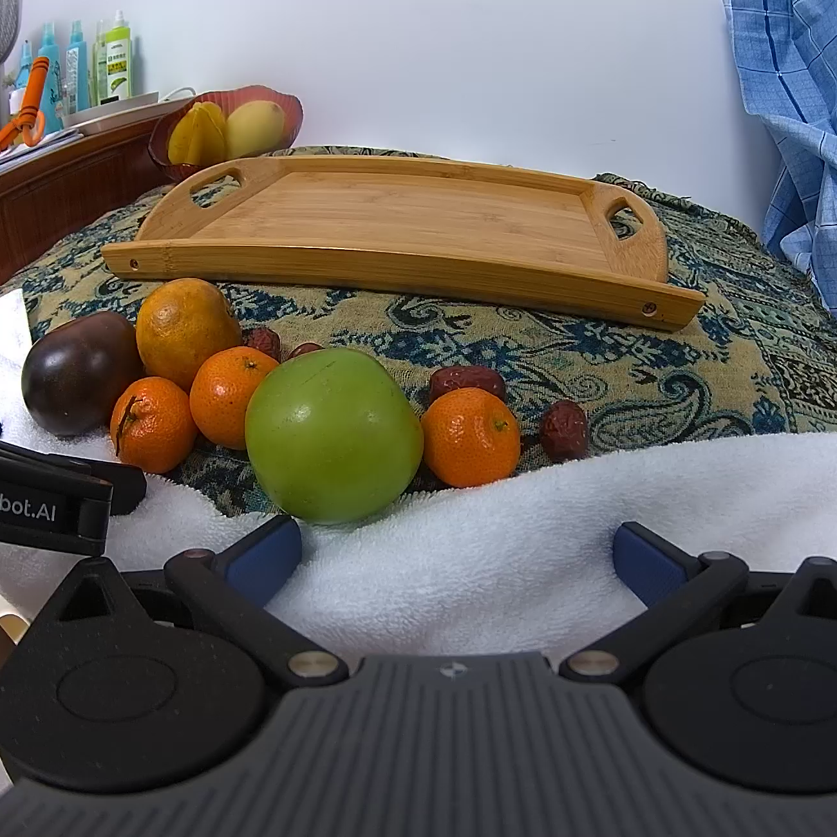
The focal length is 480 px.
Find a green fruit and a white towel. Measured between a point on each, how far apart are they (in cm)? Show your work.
Green fruit: pixel (333, 434), depth ≈ 13.4 cm
White towel: pixel (505, 564), depth ≈ 13.2 cm
Offset in the image plane ≈ 6.2 cm
Depth offset = 13.4 − 13.2 = 0.2 cm
Total distance = √(offset in the image plane² + depth offset²) = √(6.2² + 0.2²) = 6.2 cm
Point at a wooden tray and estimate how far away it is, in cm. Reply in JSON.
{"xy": [405, 225], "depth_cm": 32.6}
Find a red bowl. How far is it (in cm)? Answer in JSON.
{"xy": [230, 100], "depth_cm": 56.1}
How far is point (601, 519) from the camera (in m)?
0.149
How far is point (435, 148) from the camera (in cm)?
70.9
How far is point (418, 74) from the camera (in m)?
0.632
